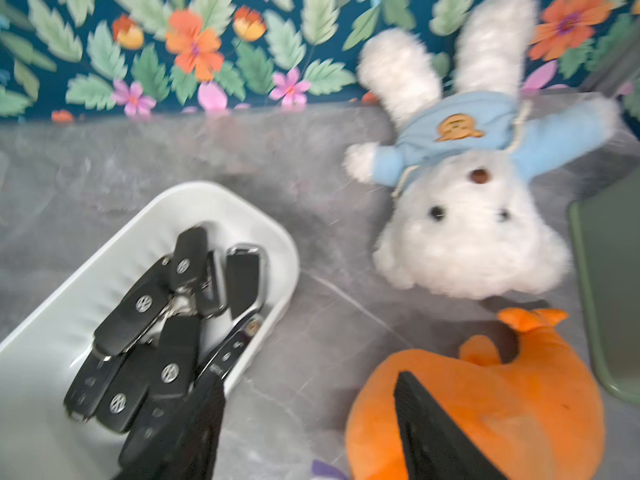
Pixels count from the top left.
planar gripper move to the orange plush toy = Right 113 millimetres, down 69 millimetres.
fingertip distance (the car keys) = 187 millimetres.
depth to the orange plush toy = 163 millimetres.
